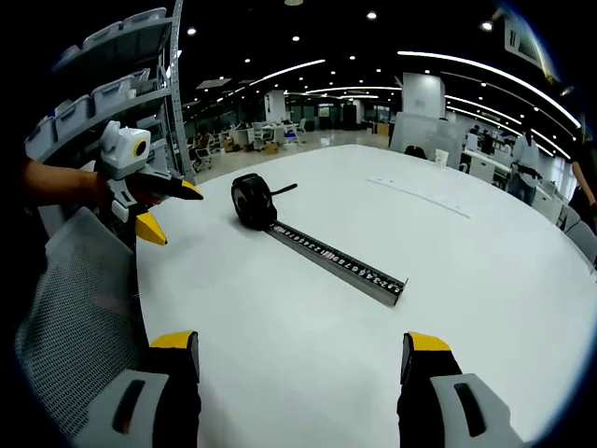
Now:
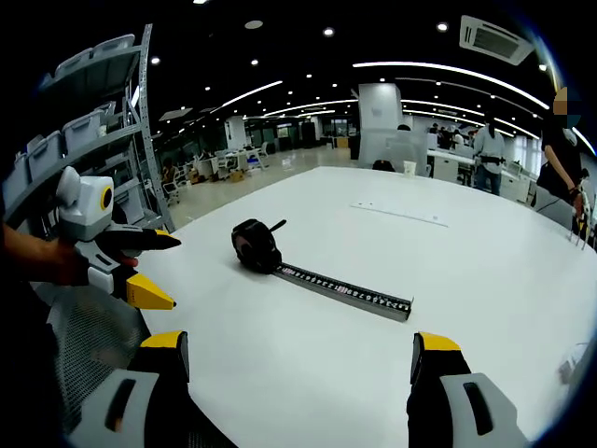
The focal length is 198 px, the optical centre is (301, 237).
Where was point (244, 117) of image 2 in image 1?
[285, 92]
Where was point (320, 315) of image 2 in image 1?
[297, 277]
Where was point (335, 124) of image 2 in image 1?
[377, 110]
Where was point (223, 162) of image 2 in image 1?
[259, 134]
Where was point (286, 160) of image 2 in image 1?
[325, 138]
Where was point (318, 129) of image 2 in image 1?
[360, 113]
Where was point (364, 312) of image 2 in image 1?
[348, 285]
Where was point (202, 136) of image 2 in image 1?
[241, 107]
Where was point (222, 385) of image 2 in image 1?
[177, 327]
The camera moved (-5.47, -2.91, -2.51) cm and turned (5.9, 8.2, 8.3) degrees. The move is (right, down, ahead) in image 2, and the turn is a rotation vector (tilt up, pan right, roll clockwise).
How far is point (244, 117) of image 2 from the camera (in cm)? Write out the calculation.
In image 1: (285, 92)
Lens distortion: too large to triangulate
Estimated depth ≈ 493.0 cm
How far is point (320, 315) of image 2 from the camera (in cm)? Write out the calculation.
In image 1: (297, 277)
Lens distortion: small
Corrected for the turn = (297, 277) rotated by (-5.9, -8.2, -8.3) degrees = (276, 302)
Shift in x = 276 - 320 = -44 px
Pixels from centre = 276 - 301 = -25 px
Depth = (focal length × move right - pixels from centre × move ahead) / shift = (198 × (-5.47) - (-25) × (-2.51)) / (-44) = (-1083.06 - 62.75) / (-44) = -1145.81 / (-44) = 26.0 cm
